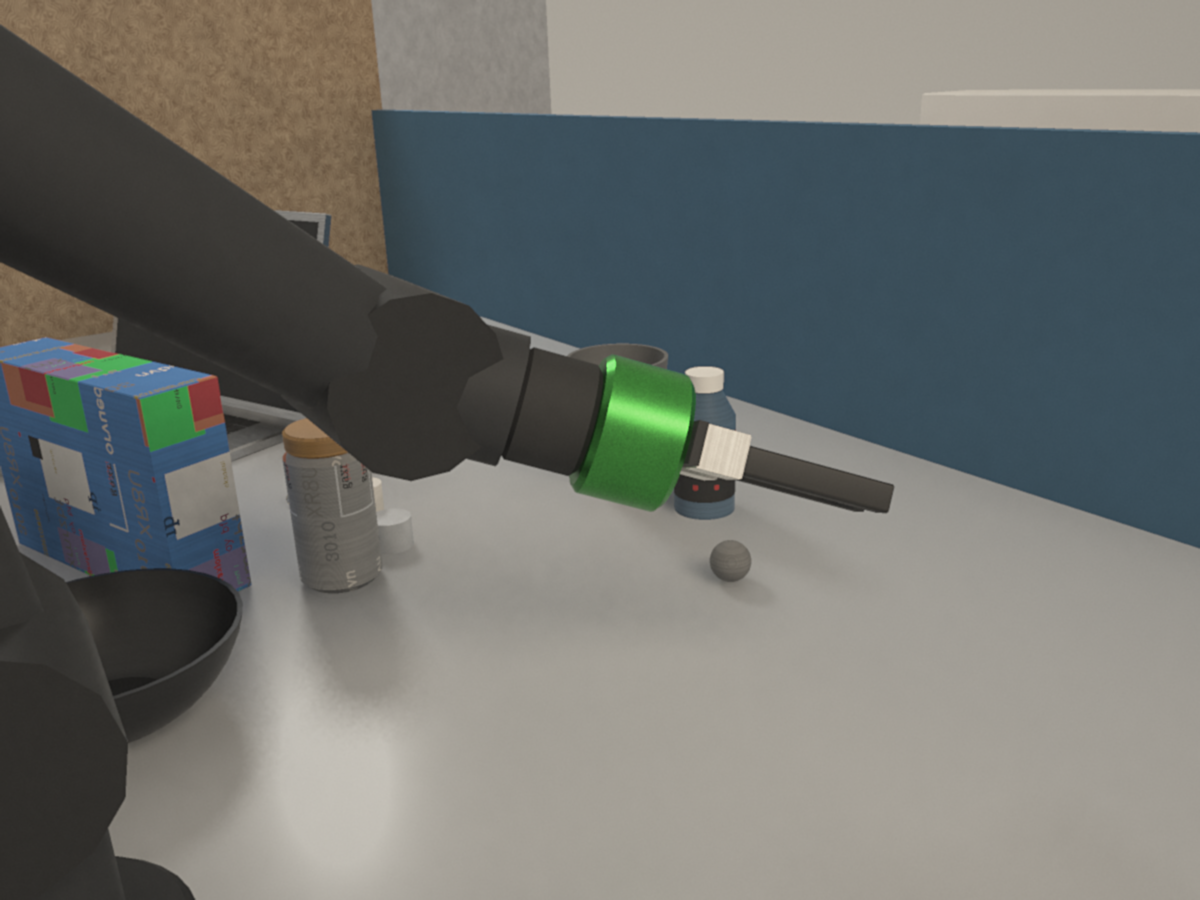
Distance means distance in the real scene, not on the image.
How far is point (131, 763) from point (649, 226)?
2.713 ft

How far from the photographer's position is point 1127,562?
0.76m

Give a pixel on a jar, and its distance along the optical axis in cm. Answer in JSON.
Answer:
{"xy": [330, 511], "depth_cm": 73.3}

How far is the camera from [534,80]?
18.113 feet

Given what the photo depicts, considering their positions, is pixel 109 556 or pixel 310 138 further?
pixel 310 138

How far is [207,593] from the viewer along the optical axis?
67.0cm

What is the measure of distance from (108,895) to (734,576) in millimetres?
452

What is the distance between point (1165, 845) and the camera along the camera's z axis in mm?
493

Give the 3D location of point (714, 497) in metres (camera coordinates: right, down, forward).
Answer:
(0.093, 0.038, 0.853)

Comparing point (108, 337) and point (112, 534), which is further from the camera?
point (108, 337)

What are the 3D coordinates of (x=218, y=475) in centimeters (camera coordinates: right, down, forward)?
(-26.6, 1.8, 73.7)

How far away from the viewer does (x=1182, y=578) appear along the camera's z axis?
0.74m

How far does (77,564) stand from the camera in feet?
2.65

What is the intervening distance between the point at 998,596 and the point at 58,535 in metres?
0.70

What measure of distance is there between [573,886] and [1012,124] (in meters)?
2.09

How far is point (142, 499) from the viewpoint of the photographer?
2.351 feet

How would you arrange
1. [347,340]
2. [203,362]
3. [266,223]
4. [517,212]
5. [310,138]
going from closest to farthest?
[266,223]
[347,340]
[203,362]
[517,212]
[310,138]

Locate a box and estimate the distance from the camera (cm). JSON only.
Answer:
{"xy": [118, 462], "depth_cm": 72.1}

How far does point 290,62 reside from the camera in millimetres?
1630
